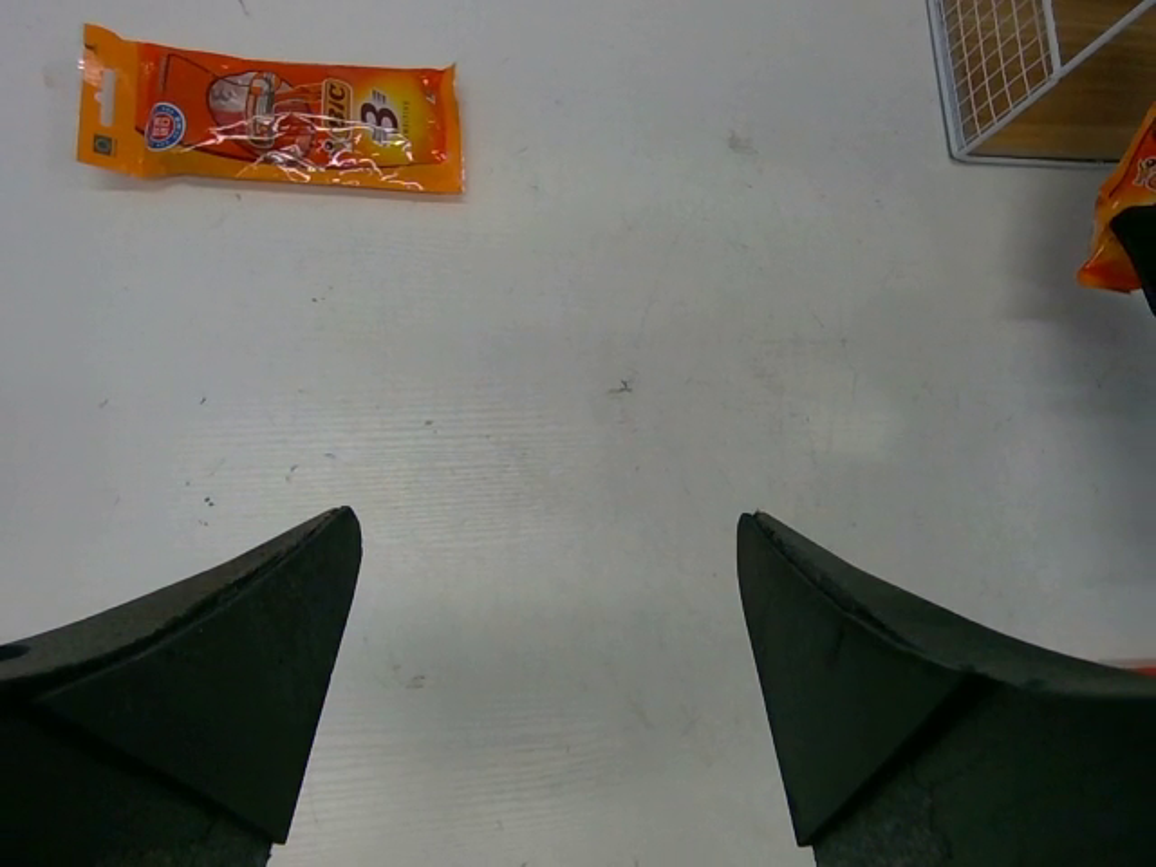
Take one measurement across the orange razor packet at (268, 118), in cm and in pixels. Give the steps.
Physical span ≈ 18.3 cm
Opposite edges: (82, 97), (458, 141)
Apparent span = √((458 − 82)² + (141 − 97)²) = 379 px
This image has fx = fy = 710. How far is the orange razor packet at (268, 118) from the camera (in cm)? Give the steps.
Distance = focal length × physical span ÷ apparent span = 710 × 18.3 ÷ 379 = 34.3 cm
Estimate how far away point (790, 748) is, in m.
0.11
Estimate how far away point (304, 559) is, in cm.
11.9
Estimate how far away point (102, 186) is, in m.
0.36
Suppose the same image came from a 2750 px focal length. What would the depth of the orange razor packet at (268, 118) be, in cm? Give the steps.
Distance = focal length × physical span ÷ apparent span = 2750 × 18.3 ÷ 379 = 132.8 cm
